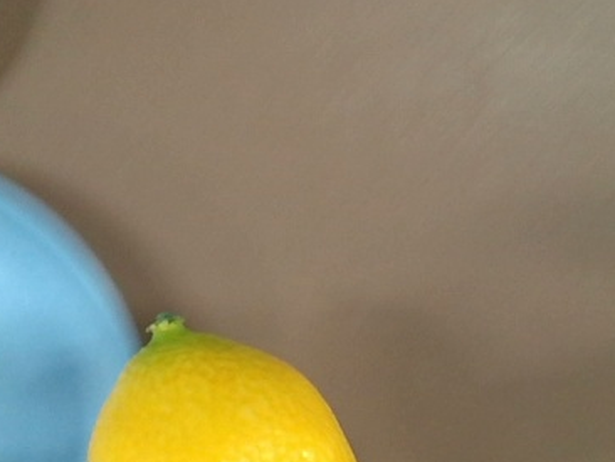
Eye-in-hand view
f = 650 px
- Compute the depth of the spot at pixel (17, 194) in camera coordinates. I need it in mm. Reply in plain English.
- Relative to the camera, the spot at pixel (17, 194) sits at a depth of 248 mm.
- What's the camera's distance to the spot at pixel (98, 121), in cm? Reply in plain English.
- The depth of the spot at pixel (98, 121) is 24.8 cm.
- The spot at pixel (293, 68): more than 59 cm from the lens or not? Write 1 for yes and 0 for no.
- 0
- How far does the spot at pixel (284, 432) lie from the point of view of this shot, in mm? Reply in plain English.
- The estimated depth of the spot at pixel (284, 432) from the camera is 135 mm.
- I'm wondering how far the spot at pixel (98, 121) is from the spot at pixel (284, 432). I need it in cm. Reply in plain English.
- Going straight from the spot at pixel (284, 432) to the spot at pixel (98, 121) covers 16.0 cm.
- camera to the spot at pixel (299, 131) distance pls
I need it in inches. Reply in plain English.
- Along the camera's viewing axis, the spot at pixel (299, 131) is 9.8 in out.
